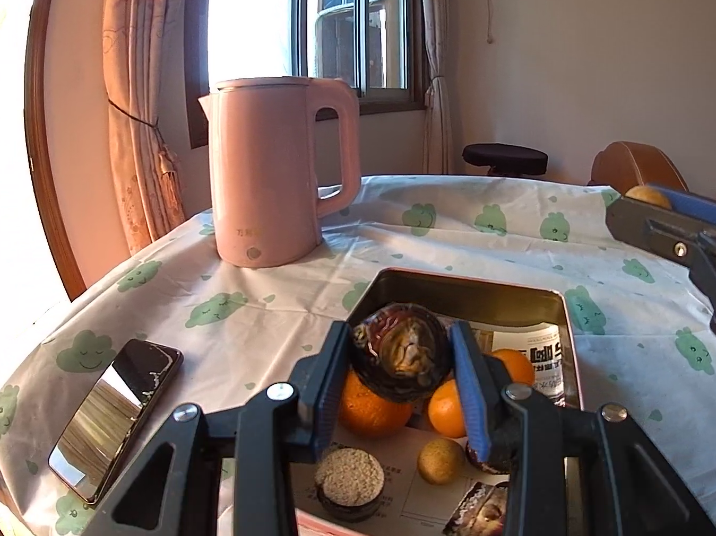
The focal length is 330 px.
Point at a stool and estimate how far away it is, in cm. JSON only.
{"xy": [504, 159], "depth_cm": 194.6}
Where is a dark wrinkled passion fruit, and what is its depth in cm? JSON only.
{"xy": [401, 355], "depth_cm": 10.2}
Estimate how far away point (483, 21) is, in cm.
205.1
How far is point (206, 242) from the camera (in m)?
0.369
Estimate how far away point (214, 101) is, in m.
0.283
